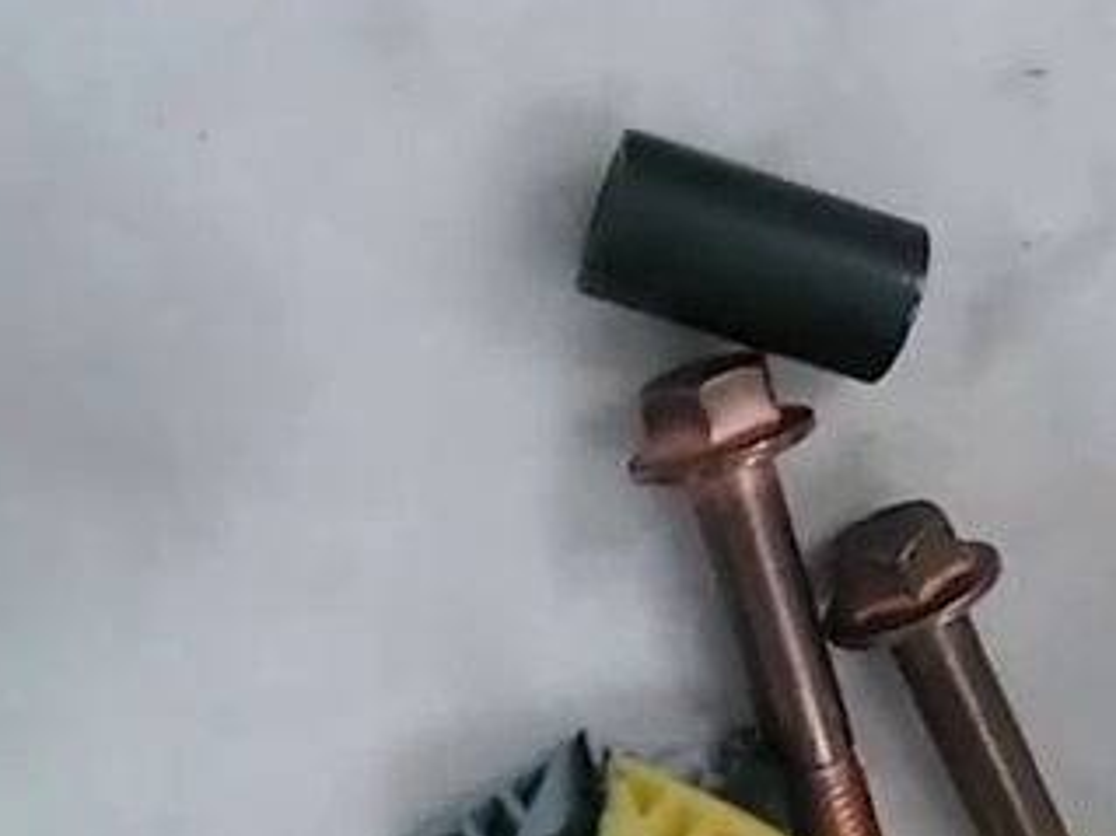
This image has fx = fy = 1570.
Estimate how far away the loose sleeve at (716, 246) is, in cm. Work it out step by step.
Physical size ≈ 3.6 cm
Edge pixels: (596, 208), (916, 311)
Size in pixels = √((916 − 596)² + (311 − 208)²) = 336 px
Depth = focal length × physical size / size in pixels = 1570 × 3.6 / 336 = 16.8 cm
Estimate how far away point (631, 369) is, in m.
0.181
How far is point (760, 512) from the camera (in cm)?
17.2
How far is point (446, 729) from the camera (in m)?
0.183
